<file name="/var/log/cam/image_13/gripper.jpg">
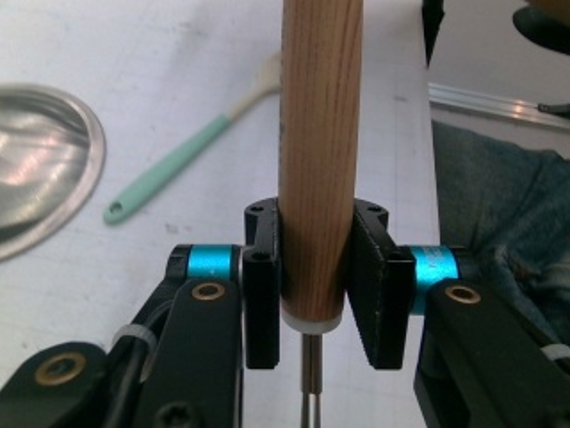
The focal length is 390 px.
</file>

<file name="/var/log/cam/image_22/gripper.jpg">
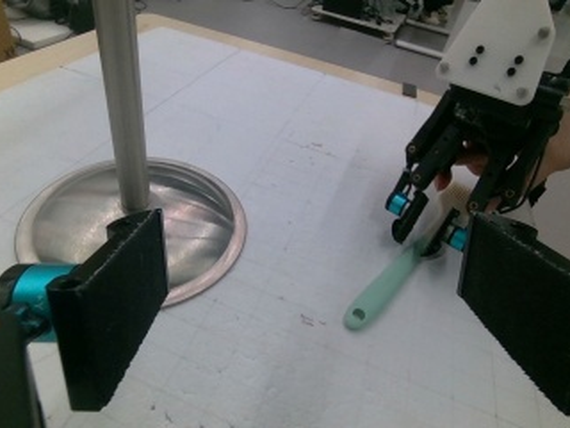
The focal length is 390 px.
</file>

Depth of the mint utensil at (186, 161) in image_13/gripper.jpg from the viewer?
Around 256 millimeters.
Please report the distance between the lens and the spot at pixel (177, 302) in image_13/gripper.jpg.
Around 68 millimeters.
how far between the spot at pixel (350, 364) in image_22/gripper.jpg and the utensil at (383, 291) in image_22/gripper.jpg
Around 61 millimeters.
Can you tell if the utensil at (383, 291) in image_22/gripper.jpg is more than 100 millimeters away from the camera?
Yes.
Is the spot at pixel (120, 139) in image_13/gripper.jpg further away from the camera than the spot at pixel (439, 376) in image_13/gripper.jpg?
Yes.
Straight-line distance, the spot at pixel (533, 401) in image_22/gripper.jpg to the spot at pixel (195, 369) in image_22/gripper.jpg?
Around 190 millimeters.
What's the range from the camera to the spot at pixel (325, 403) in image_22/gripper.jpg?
Around 198 millimeters.
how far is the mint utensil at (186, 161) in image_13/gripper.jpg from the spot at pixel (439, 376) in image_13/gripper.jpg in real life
Around 217 millimeters.
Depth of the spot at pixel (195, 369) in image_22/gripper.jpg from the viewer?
Around 199 millimeters.
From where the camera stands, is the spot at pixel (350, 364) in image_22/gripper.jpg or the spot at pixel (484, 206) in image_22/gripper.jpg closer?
The spot at pixel (350, 364) in image_22/gripper.jpg.
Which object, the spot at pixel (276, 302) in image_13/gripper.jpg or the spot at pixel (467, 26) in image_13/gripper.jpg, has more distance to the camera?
The spot at pixel (467, 26) in image_13/gripper.jpg.
